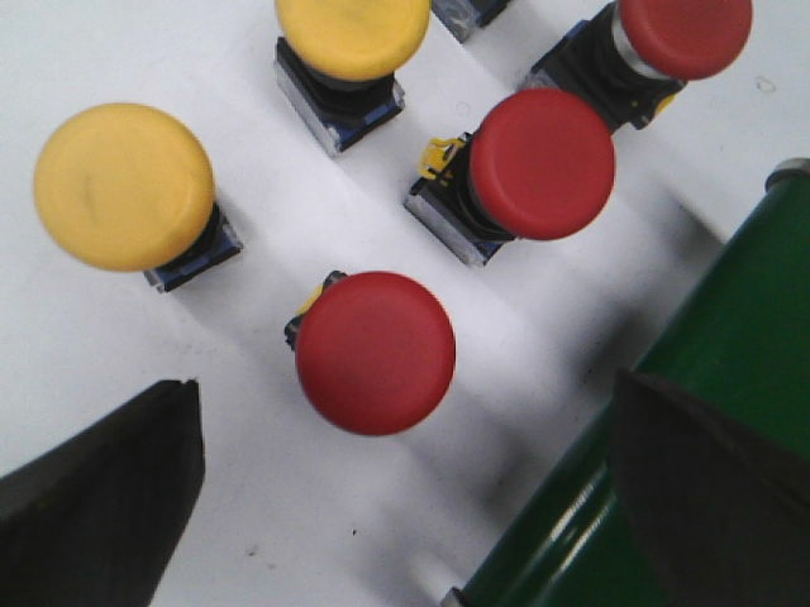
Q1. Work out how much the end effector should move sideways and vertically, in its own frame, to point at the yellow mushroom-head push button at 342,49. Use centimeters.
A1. 1.4 cm left, 7.0 cm up

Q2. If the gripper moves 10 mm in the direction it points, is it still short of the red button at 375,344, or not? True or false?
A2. true

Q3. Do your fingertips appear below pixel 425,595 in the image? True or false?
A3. false

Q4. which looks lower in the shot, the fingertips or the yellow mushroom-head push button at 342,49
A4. the fingertips

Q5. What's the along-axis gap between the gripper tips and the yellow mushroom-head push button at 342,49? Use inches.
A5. 2.5 in

